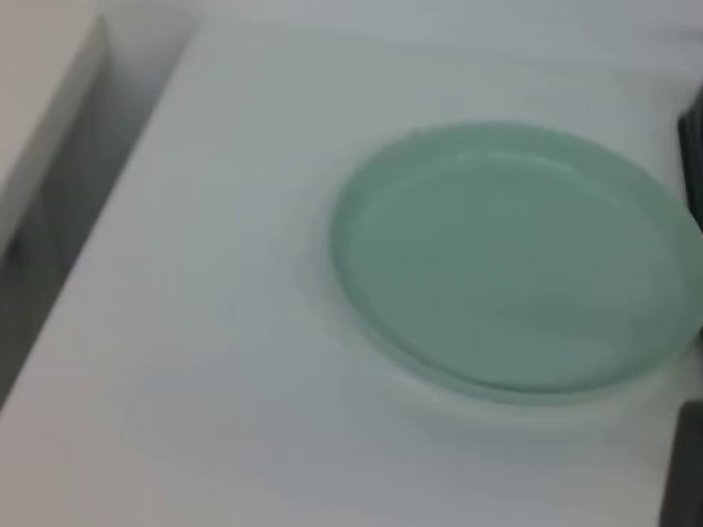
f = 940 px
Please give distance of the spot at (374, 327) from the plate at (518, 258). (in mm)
Somewhere around 94mm.
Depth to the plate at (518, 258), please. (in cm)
Maybe 48.8cm.
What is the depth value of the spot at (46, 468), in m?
Roughly 0.398m.
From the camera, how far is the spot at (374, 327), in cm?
Roughly 44.3cm.
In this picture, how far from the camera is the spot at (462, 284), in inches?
The camera is 18.7in from the spot at (462, 284).
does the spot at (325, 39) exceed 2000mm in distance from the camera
No
